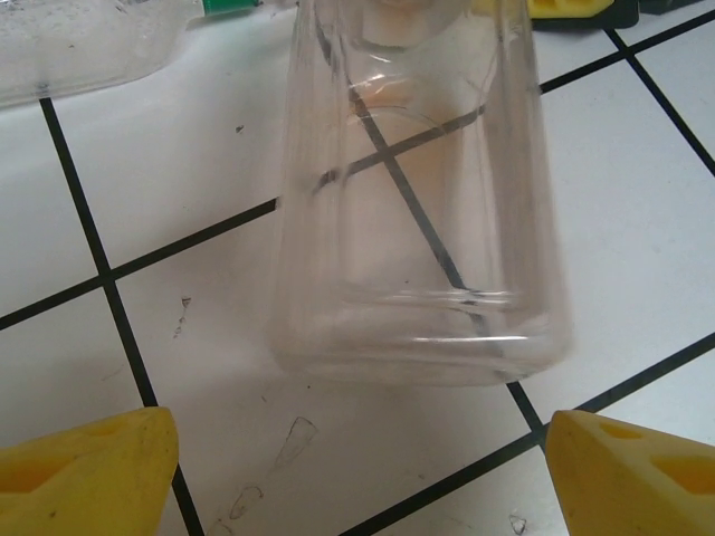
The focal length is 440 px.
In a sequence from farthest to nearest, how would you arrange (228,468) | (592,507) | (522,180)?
(522,180)
(228,468)
(592,507)

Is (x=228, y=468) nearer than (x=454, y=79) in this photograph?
Yes

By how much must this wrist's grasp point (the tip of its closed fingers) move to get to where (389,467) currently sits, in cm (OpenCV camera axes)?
(0.8, 2.2, 3.2)

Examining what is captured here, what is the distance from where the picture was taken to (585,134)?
0.153 m

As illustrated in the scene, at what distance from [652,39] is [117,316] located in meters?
0.213

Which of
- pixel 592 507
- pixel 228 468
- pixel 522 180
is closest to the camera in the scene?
pixel 592 507

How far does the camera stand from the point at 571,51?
0.532 feet

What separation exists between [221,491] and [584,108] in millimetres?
172

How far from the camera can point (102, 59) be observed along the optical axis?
0.160 m

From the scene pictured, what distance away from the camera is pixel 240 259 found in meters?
0.141

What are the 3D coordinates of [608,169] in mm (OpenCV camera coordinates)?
(87, -35, 150)

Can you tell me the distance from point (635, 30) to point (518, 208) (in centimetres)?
8.9

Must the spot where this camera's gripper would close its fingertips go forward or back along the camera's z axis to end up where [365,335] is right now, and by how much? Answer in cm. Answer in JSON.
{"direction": "forward", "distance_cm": 4.0}

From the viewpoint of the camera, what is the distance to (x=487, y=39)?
163 millimetres

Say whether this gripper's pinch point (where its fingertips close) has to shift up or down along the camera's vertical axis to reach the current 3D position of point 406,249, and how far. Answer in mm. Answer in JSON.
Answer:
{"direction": "up", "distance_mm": 41}

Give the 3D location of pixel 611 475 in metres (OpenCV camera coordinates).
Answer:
(0.042, 0.034, 0.072)

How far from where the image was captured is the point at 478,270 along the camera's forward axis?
14.0cm

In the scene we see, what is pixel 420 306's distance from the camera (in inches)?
5.36

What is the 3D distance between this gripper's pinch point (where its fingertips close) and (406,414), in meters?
0.039

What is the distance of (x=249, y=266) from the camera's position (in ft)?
0.461

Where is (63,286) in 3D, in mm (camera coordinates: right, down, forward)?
(-92, 5, 138)

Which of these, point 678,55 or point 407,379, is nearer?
point 407,379

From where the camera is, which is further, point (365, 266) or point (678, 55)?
point (678, 55)

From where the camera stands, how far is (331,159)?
0.493ft

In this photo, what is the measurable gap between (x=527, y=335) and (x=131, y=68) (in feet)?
0.543

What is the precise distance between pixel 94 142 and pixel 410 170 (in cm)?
10.9

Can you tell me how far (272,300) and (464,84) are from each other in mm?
103
